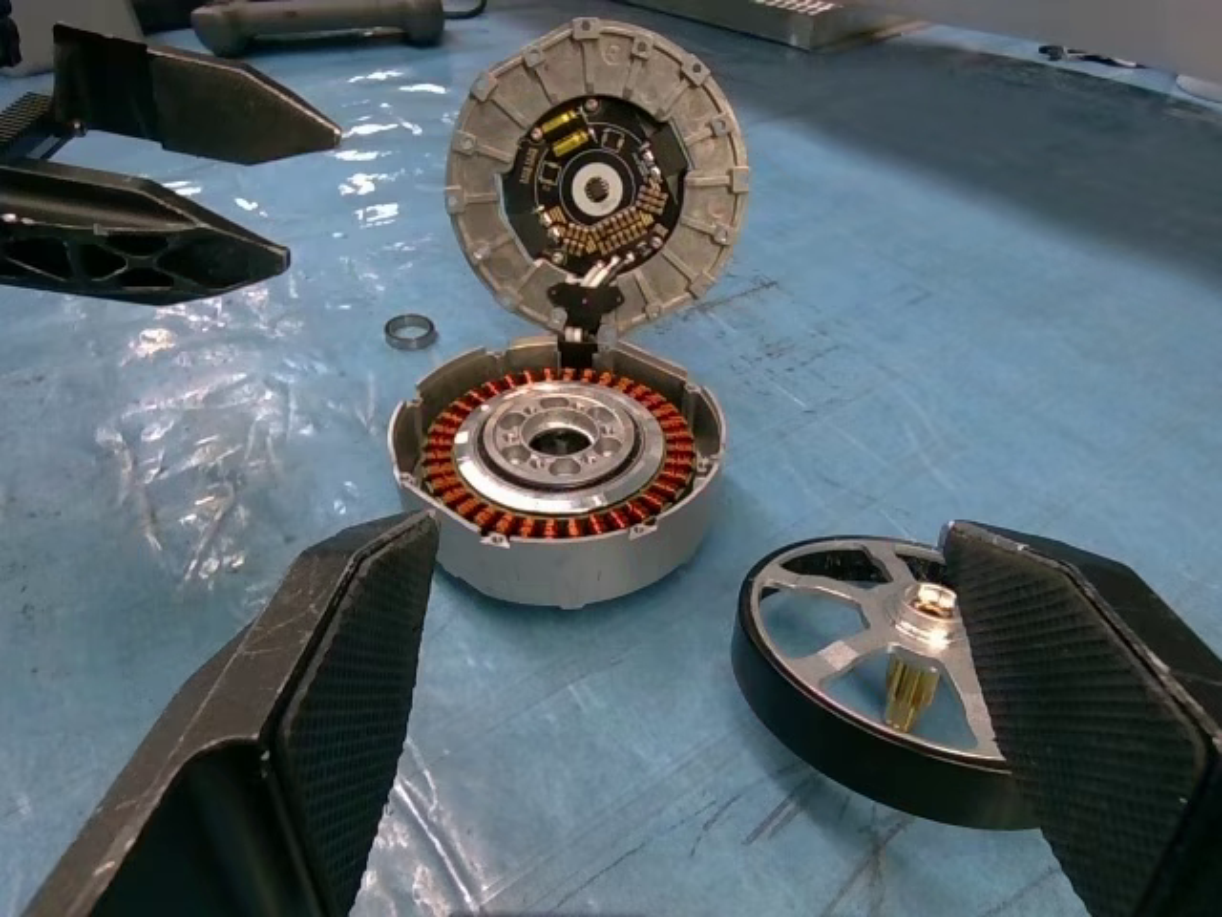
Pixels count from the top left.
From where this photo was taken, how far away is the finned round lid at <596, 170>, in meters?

0.227 m

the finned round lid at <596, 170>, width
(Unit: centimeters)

8.8 cm

